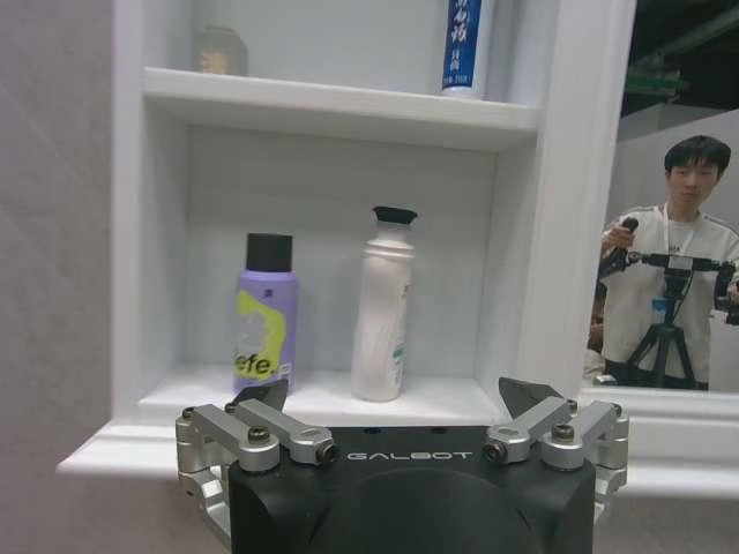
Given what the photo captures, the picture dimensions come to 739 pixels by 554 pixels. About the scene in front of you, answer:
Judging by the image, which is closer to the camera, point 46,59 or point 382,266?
point 382,266

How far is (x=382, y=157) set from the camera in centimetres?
39.6

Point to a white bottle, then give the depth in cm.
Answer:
[383,307], 33.9 cm

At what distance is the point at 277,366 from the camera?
1.097 ft

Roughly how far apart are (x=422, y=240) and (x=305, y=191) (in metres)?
0.112

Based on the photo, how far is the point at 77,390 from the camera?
0.411 metres

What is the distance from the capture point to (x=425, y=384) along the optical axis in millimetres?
399

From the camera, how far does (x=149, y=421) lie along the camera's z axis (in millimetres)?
317

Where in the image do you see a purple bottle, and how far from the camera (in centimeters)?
[267,312], 32.7 centimeters

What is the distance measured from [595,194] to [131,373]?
0.336 meters

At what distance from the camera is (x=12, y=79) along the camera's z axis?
1.243 ft

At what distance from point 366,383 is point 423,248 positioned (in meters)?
0.135

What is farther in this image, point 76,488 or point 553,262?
point 76,488

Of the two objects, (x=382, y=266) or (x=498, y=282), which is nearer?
(x=382, y=266)

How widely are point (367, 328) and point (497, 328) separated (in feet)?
0.341

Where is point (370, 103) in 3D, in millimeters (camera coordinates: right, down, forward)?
(-1, -118, 298)

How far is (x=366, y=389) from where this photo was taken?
34.3cm

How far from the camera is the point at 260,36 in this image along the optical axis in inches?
14.67

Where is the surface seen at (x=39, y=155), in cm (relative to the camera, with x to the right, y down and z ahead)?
(-28.8, -11.0, 38.9)
